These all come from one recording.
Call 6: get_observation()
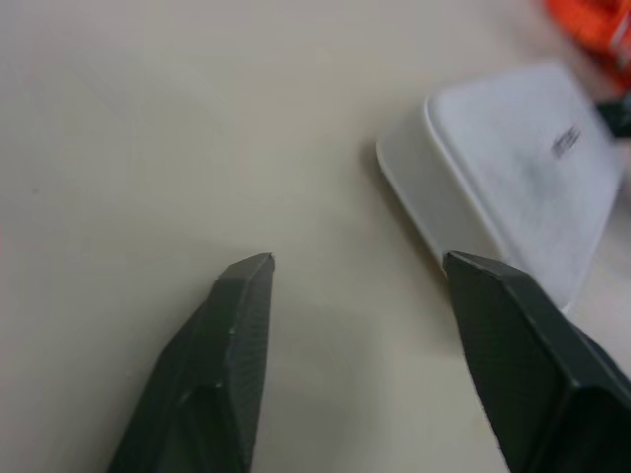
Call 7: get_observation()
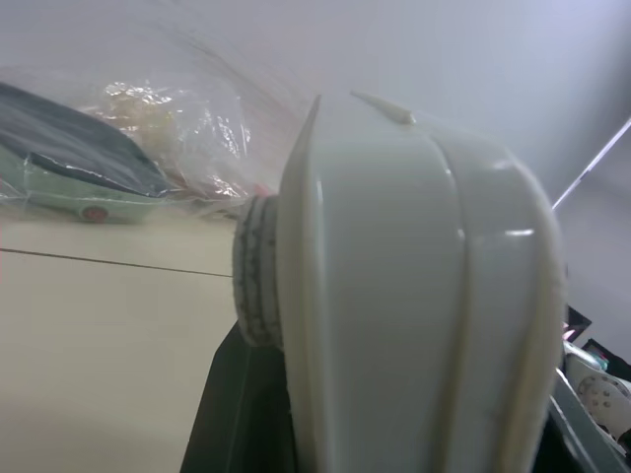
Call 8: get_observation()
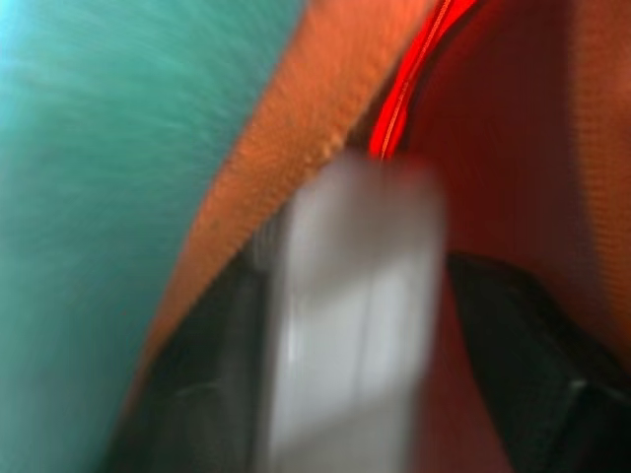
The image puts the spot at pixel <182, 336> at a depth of 6.4 cm.
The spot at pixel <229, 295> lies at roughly 7.0 cm from the camera.
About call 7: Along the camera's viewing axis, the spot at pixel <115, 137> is 43.0 cm out.
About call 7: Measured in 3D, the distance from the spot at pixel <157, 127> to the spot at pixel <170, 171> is 7.5 cm.
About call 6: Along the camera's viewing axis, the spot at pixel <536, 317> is 6.4 cm out.
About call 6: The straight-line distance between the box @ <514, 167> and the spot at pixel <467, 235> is 3.4 cm.
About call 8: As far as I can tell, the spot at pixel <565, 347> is 6.4 cm from the camera.
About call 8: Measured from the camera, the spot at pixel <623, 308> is 6.5 cm away.
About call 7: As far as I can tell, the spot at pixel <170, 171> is 46.7 cm from the camera.
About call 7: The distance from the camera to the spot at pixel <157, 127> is 49.8 cm.
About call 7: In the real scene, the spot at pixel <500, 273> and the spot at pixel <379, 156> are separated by 2.5 cm, point to point.
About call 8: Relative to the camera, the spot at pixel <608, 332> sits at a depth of 6.6 cm.
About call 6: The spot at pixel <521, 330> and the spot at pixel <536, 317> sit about 0.3 cm from each other.
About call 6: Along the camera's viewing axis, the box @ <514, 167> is 13.6 cm out.
